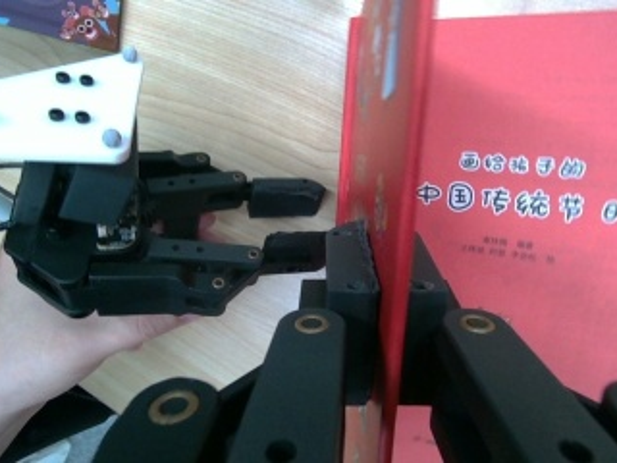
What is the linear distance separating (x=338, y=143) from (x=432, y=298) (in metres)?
0.172

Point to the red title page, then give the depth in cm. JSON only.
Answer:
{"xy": [583, 242], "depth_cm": 18.6}

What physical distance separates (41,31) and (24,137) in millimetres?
164

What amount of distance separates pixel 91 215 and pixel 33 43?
0.252 m

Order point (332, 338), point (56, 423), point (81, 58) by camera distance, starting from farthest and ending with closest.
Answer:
1. point (56, 423)
2. point (81, 58)
3. point (332, 338)

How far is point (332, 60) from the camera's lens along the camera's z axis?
0.230 meters

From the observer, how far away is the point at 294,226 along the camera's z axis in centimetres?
25.5

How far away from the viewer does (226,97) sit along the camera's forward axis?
262mm

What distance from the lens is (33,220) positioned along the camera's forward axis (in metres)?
0.154

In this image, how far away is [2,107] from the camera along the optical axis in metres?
0.144

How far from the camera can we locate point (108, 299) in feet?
0.557

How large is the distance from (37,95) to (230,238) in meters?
0.143

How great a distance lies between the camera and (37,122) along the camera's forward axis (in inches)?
5.64

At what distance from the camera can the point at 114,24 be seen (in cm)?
28.1

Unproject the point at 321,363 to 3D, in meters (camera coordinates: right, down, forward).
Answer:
(0.002, 0.019, 0.062)

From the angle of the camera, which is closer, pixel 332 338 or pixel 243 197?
pixel 332 338

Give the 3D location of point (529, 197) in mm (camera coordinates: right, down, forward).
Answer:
(105, -16, 192)

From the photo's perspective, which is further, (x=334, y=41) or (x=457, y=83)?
(x=334, y=41)
